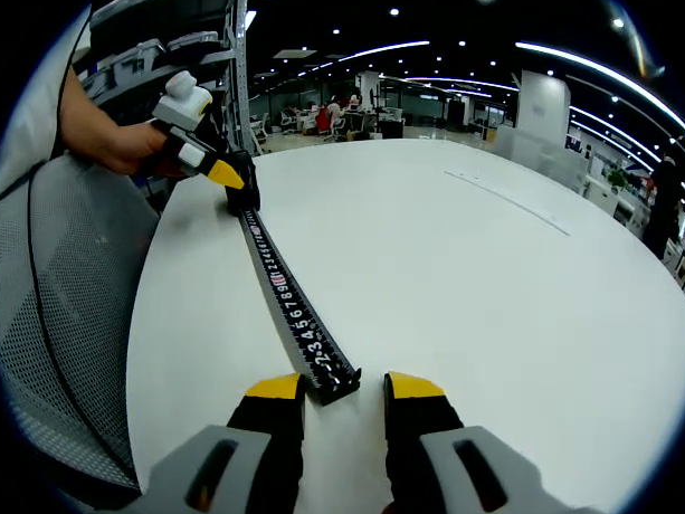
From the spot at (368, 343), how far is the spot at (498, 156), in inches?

39.3 inches.

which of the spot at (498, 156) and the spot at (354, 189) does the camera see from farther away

The spot at (498, 156).

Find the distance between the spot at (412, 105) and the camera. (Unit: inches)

202.6 inches.

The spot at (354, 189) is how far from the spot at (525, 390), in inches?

13.5 inches.

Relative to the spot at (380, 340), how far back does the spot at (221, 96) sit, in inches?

30.1 inches.

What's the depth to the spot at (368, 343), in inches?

5.8 inches.

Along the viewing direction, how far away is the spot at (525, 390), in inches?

4.0 inches.

